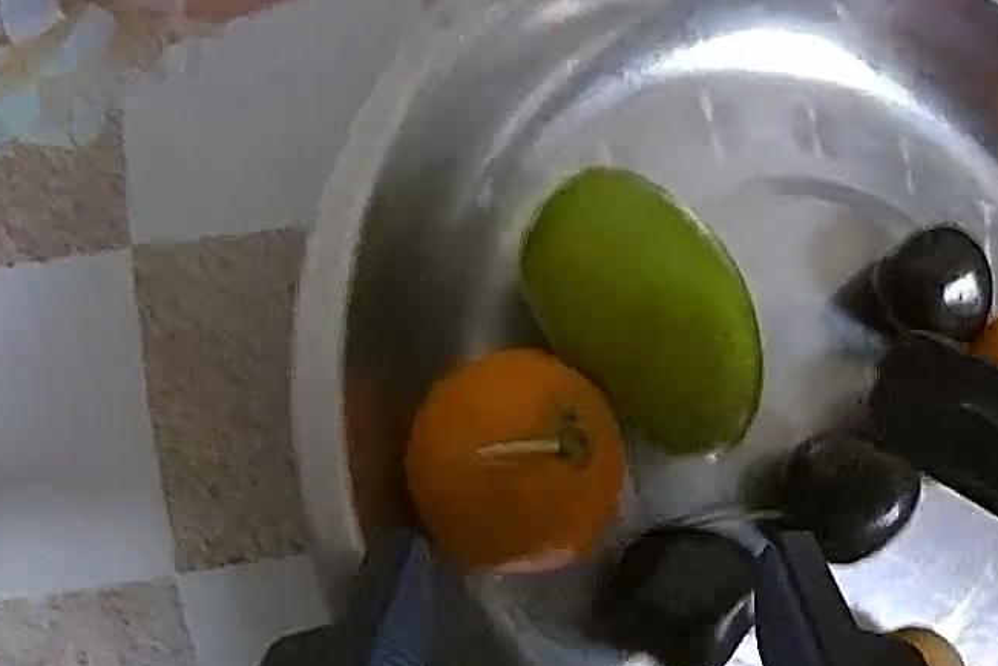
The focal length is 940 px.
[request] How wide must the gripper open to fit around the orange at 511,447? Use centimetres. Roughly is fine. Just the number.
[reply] 4
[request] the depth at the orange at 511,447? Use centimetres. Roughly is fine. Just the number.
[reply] 14
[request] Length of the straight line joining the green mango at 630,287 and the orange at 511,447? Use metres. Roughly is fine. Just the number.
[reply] 0.04
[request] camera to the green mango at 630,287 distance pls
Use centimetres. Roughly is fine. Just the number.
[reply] 16
